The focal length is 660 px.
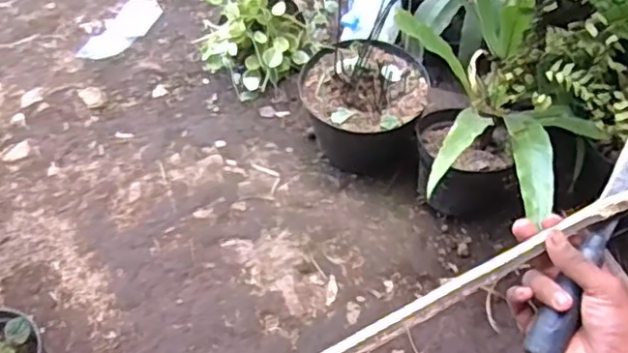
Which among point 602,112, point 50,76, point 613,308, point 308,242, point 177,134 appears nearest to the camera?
point 613,308

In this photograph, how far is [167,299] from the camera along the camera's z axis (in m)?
1.095

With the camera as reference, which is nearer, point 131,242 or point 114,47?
point 131,242

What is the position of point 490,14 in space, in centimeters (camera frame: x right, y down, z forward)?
(26.5, -24.4, 96.7)

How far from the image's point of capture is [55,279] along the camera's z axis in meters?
1.124

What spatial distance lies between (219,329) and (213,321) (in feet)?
0.056

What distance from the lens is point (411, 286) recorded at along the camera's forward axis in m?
1.102

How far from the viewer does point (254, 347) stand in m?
1.035

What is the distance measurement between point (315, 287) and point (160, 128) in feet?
1.556

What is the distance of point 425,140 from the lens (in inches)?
43.96

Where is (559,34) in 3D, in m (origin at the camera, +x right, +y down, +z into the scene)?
(0.316, -0.183, 0.821)

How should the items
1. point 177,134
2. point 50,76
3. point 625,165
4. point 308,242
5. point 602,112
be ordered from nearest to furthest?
point 625,165 < point 602,112 < point 308,242 < point 177,134 < point 50,76

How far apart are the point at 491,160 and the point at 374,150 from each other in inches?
8.94

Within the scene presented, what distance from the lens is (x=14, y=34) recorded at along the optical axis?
156.2 centimetres

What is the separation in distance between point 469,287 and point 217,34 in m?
0.929

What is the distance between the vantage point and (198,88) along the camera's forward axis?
1.385 m

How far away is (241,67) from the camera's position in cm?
139.5

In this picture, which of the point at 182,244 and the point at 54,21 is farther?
the point at 54,21

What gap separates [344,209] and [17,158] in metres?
0.642

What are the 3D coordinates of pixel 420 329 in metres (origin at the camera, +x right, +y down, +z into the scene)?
(0.172, 0.246, 1.053)

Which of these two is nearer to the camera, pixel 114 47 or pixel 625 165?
pixel 625 165

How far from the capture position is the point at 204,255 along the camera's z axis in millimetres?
1138

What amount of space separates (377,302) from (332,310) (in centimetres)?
7.8
